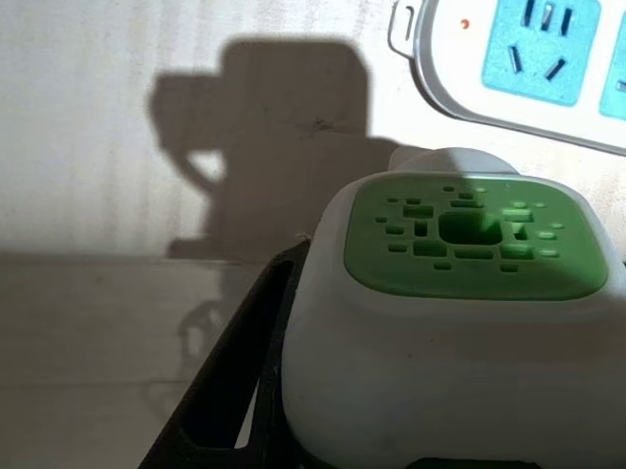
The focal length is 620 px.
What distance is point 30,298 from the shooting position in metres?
1.036

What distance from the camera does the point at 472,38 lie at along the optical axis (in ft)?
0.636

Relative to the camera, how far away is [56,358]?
1066mm

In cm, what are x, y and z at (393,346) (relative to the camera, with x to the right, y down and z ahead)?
(1.0, 1.4, 7.5)

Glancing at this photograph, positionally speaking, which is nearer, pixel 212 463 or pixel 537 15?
pixel 212 463

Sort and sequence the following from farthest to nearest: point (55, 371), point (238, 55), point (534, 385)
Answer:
point (55, 371), point (238, 55), point (534, 385)

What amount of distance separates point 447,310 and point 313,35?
169 millimetres

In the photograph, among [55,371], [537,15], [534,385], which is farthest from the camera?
[55,371]

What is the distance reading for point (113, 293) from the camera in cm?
102.8

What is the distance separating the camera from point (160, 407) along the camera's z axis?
1.088m

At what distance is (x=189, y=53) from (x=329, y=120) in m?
0.053

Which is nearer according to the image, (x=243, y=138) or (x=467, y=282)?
(x=467, y=282)

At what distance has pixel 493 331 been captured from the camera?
0.243 ft

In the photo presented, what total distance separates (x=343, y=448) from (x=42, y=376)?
111.6cm

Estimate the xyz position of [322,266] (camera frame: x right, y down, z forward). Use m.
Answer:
(0.002, 0.004, 0.087)

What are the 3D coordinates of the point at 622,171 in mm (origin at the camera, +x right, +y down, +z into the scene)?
(120, -25, 229)

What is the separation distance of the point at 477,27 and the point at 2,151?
0.167 meters

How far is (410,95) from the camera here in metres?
0.228

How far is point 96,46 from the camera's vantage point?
22.6 centimetres

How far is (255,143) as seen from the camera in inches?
9.19

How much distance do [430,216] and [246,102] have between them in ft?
0.489

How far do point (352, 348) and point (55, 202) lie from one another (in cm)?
19.0

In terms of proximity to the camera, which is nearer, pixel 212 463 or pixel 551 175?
pixel 212 463
